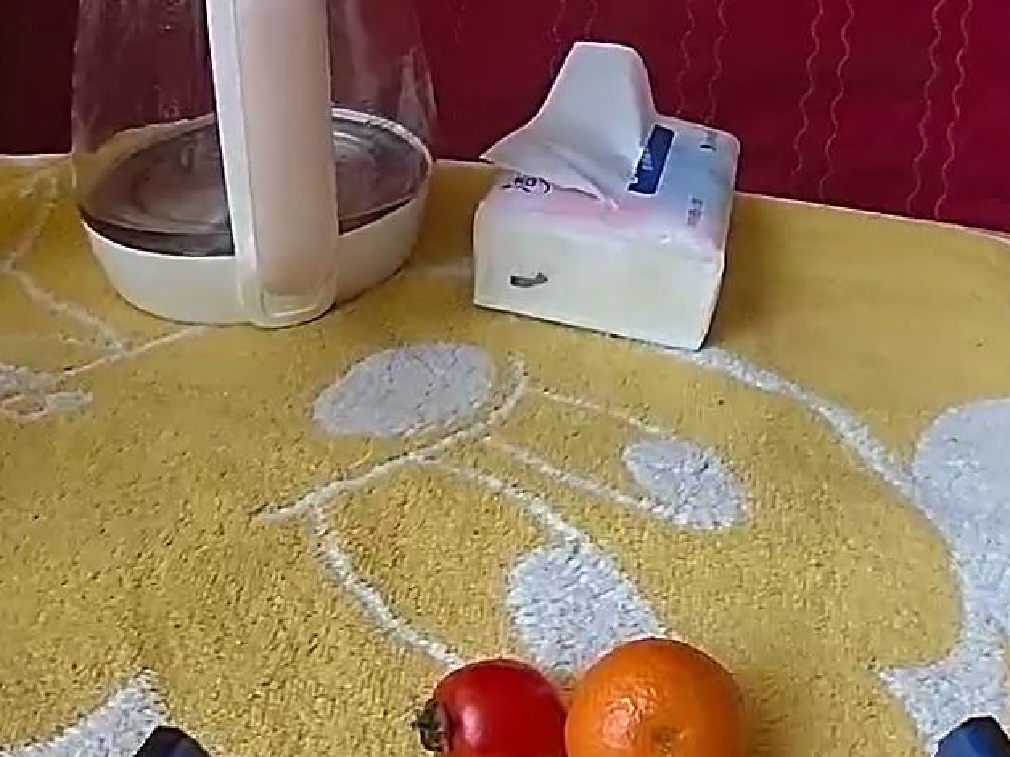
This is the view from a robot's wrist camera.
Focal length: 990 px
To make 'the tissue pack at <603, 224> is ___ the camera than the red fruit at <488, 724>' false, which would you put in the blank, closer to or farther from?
closer to

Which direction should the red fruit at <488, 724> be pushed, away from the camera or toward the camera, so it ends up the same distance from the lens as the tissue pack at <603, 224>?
away from the camera

